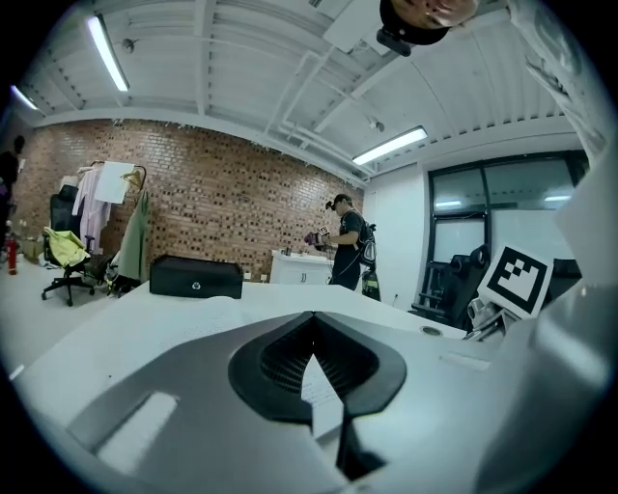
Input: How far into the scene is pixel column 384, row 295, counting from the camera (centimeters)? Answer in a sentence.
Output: Along the camera's viewing axis, pixel column 384, row 295 is 230.6 cm out.
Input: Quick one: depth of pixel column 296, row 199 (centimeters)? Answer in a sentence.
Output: Relative to the camera, pixel column 296, row 199 sits at a depth of 228.6 cm.
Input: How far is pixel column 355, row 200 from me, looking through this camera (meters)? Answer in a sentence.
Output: The z-distance from the camera to pixel column 355, row 200 is 2.948 m.
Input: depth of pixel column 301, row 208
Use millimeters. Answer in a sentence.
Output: From the lens, pixel column 301, row 208 is about 2335 mm away.
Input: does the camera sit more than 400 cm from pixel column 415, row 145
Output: no
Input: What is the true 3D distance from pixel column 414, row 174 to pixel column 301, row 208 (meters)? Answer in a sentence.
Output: Going straight from pixel column 414, row 174 to pixel column 301, row 208 covers 2.070 m.
